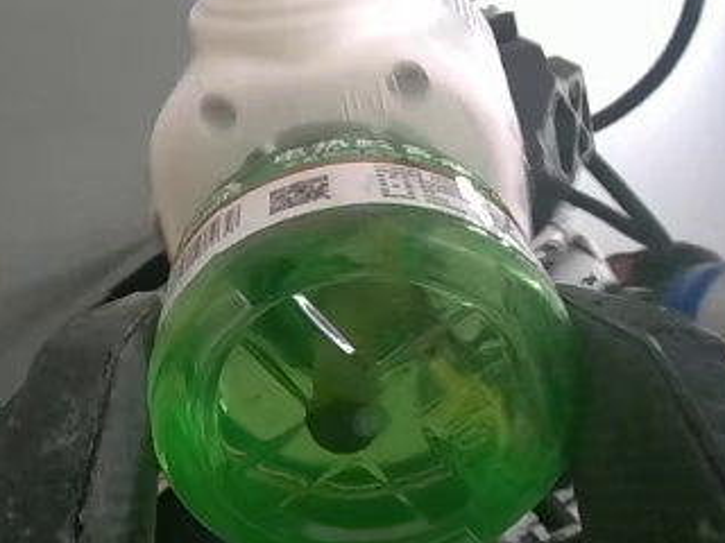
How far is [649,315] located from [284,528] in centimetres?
4.1

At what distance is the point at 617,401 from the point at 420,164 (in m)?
0.03

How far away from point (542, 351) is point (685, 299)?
264 mm

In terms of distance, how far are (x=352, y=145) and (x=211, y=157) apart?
1.22 inches

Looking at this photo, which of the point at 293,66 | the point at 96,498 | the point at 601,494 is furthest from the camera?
the point at 293,66

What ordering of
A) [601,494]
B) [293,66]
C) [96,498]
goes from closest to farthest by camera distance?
[96,498] → [601,494] → [293,66]

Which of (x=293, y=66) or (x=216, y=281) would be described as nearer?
(x=216, y=281)

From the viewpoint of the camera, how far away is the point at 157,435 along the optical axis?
88mm

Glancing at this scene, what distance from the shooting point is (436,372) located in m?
0.09

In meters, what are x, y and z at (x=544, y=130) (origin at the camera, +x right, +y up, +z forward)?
(0.042, 0.033, 0.214)

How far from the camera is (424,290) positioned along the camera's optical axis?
0.276 feet

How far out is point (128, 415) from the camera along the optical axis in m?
0.08

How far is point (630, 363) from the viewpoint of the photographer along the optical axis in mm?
80

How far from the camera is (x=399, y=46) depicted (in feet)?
0.38

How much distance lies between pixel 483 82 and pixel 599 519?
57 millimetres

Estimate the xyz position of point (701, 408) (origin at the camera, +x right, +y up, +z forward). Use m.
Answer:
(0.025, -0.010, 0.071)

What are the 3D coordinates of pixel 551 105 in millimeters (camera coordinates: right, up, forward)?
(44, 40, 218)

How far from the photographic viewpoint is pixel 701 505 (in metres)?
0.07

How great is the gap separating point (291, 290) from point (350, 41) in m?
0.04

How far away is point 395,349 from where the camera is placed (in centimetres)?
8.8

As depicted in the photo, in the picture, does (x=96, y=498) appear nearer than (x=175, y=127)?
Yes

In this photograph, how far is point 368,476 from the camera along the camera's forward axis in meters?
0.09

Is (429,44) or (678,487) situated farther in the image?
(429,44)
